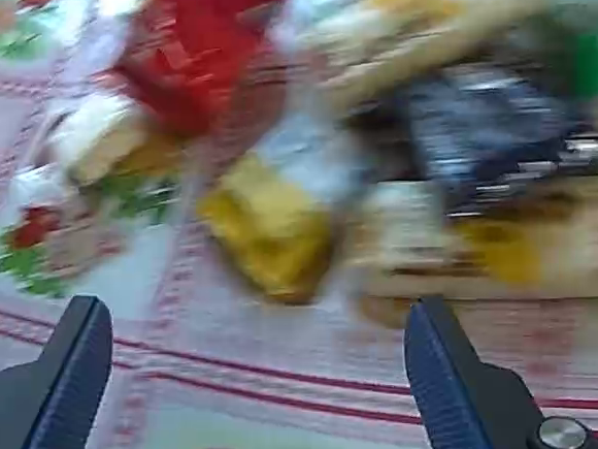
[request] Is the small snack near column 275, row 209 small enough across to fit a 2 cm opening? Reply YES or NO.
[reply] NO
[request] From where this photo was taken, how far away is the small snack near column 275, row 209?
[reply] 201 mm
